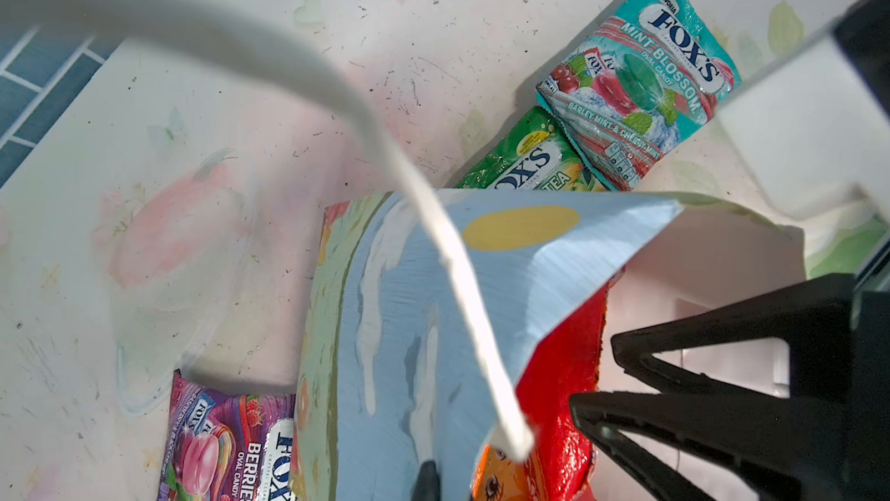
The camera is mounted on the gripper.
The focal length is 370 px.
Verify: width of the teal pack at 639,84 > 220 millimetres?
No.
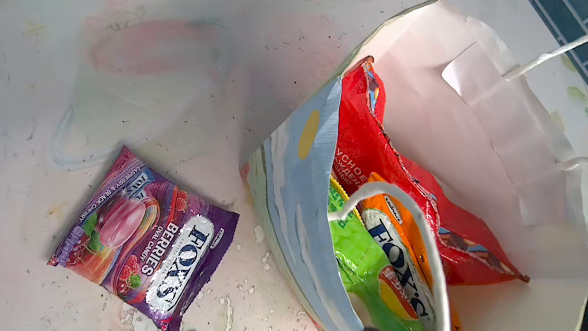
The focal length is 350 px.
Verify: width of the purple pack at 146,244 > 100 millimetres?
Yes.
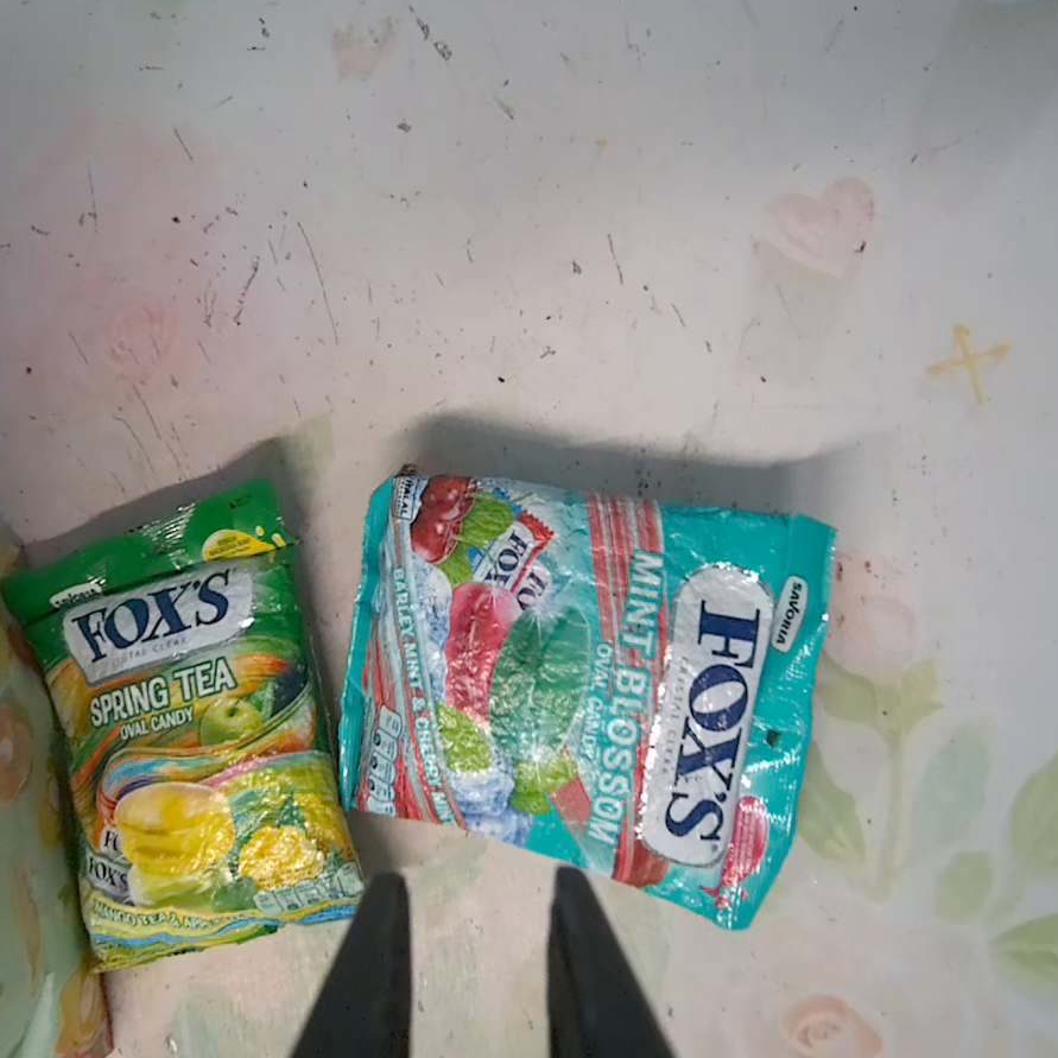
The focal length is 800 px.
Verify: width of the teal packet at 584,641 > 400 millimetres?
No.
